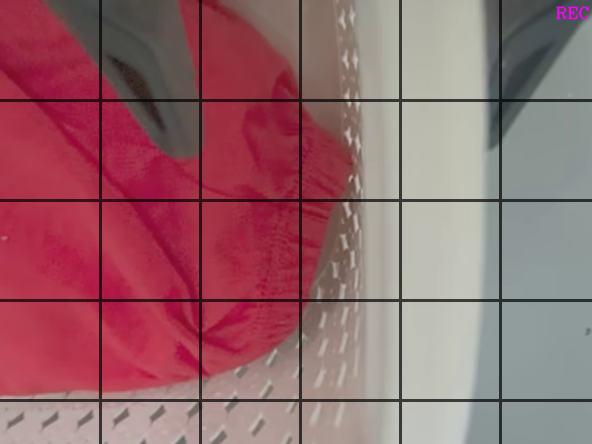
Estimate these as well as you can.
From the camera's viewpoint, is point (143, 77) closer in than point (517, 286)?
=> Yes.
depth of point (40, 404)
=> Looks like 19.6cm.
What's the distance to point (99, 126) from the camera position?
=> Roughly 17.7cm from the viewpoint.
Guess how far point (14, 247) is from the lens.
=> 17.7cm or so.
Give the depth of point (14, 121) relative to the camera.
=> Its depth is about 17.2cm.
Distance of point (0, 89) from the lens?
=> Its depth is about 17.1cm.
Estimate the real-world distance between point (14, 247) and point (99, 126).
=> My estimate is 4.1cm.
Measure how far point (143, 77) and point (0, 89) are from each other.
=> Around 10.4cm, point to point.
